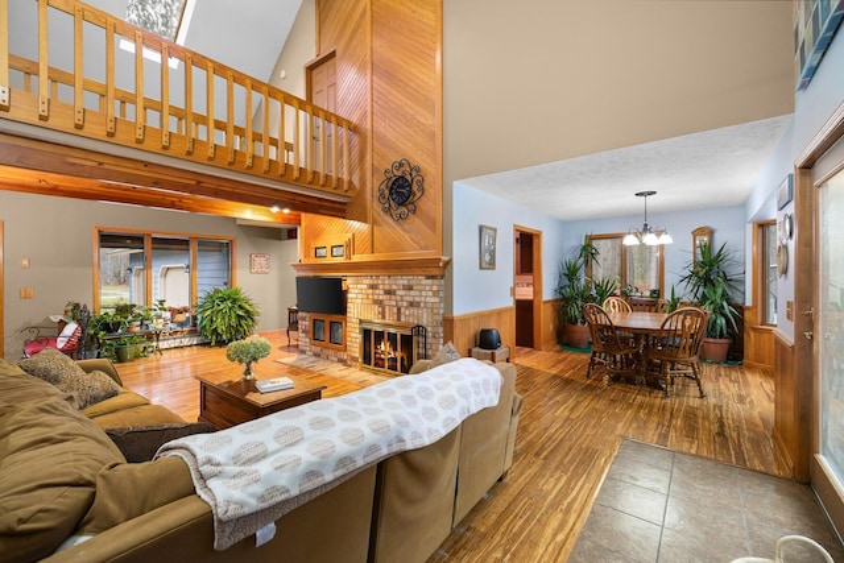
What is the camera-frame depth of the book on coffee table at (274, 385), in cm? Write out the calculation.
Edges: (255, 387), (293, 381)
Actual size parallel to the image plane ~ 29.5 cm
Size in pixels = sqrt((293 - 255)**2 + (387 - 381)**2) = 38 px
Focal length ~ 360 px
Depth = focal length * actual size / size in pixels = 360 * 29.5 / 38 = 279.5 cm
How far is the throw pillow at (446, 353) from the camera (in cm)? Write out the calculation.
Edges: (433, 363), (459, 354)
Actual size parallel to the image plane ~ 17.6 cm
Size in pixels = sqrt((459 - 433)**2 + (363 - 354)**2) = 28 px
Depth = focal length * actual size / size in pixels = 360 * 17.6 / 28 = 226.3 cm
